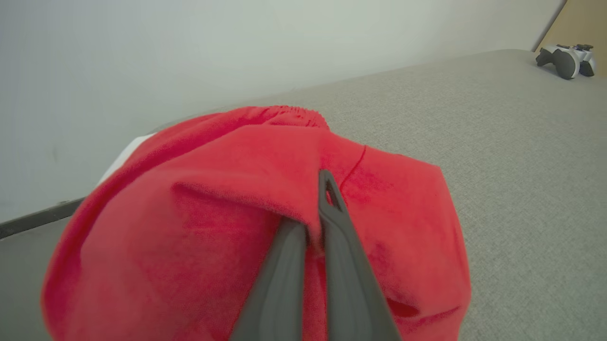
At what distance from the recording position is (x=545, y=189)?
248 mm

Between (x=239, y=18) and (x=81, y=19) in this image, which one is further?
(x=239, y=18)

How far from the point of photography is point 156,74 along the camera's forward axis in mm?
510

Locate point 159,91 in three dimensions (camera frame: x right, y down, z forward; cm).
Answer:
(-33.5, -18.0, 53.7)

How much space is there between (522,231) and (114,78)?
705 mm

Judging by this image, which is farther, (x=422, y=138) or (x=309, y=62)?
(x=309, y=62)

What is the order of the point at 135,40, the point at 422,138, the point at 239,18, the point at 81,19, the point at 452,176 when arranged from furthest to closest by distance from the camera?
the point at 239,18 → the point at 135,40 → the point at 81,19 → the point at 422,138 → the point at 452,176

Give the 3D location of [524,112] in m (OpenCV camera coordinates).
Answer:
(0.344, -0.087, 0.350)

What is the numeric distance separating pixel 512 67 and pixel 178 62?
71.5 centimetres

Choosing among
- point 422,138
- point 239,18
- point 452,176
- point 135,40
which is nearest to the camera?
point 452,176

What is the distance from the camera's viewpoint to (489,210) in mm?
228

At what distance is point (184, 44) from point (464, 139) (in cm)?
55.4

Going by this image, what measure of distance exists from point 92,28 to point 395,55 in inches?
32.24

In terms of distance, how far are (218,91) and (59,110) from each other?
13.08 inches

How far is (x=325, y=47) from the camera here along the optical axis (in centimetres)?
65.7

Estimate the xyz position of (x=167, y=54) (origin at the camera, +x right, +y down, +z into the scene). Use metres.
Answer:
(-0.290, -0.246, 0.493)

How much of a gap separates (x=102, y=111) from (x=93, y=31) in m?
0.170

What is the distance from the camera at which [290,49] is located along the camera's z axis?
0.616m

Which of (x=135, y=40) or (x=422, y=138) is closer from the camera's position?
(x=422, y=138)

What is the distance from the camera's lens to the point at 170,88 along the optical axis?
0.544 m

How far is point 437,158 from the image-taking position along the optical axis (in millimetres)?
275

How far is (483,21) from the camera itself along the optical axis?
2.898ft

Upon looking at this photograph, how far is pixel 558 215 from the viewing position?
226 millimetres
